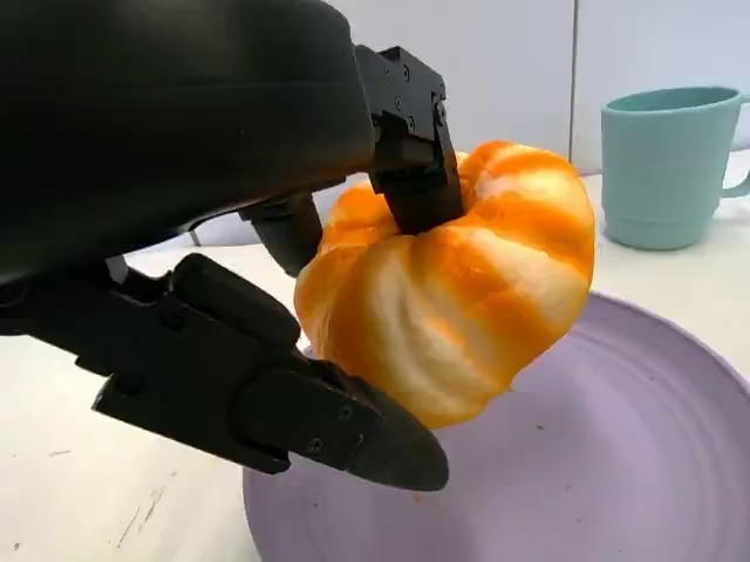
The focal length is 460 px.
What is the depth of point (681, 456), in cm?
17.7
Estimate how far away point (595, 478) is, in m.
0.18
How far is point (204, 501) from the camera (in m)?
0.21
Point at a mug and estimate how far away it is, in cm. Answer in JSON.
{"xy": [665, 137], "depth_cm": 28.1}
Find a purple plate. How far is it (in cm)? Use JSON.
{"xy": [613, 457], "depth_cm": 18.6}
